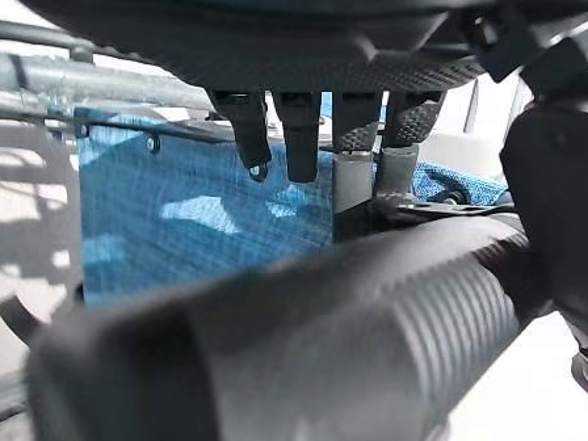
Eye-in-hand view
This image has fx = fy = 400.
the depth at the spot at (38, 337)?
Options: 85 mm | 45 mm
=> 45 mm
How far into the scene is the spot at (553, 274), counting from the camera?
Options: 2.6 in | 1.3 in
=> 2.6 in
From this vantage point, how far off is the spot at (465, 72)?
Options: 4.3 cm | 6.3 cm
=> 6.3 cm
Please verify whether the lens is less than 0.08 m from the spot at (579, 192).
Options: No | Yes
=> Yes
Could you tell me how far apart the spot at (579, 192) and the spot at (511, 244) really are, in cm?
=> 1.5 cm
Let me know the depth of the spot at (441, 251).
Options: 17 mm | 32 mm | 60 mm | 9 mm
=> 60 mm
